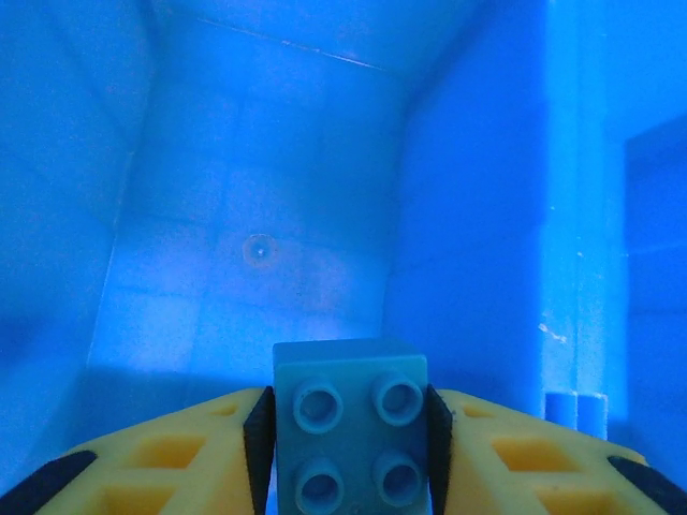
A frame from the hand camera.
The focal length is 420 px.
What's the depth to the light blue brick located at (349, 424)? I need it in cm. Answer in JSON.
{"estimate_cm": 9}
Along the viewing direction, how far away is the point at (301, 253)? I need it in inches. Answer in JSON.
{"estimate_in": 8}
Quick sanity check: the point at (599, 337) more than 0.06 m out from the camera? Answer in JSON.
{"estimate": true}
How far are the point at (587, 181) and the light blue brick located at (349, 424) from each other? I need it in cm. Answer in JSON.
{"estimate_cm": 9}
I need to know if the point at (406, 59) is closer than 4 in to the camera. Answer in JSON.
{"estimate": false}
